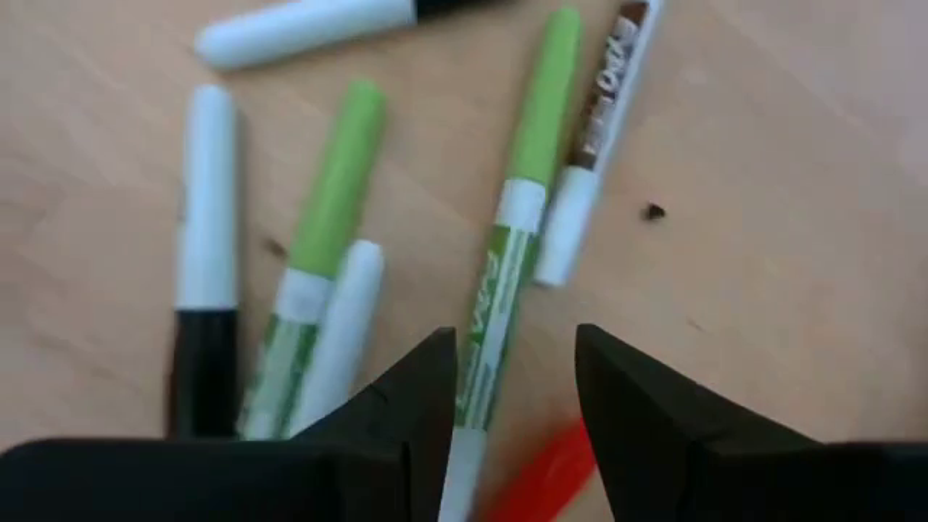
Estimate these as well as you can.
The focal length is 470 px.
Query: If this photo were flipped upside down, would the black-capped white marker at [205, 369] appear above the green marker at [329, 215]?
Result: yes
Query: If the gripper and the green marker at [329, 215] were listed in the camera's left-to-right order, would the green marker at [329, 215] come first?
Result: yes
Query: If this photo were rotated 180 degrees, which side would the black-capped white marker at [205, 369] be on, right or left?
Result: right
